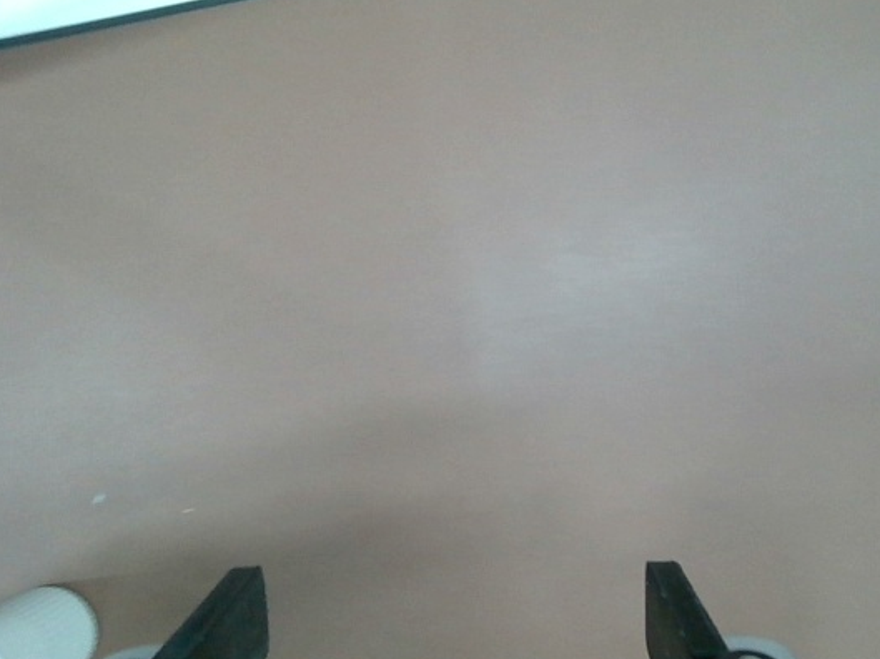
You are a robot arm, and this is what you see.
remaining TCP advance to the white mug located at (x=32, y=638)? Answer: Only counting the approach direction, the white mug located at (x=32, y=638) is forward of the fingertip plane by 26.1 cm.
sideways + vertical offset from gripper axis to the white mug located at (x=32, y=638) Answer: The in-plane displacement from the gripper axis to the white mug located at (x=32, y=638) amounts to 31.0 cm to the left and 17.7 cm down.
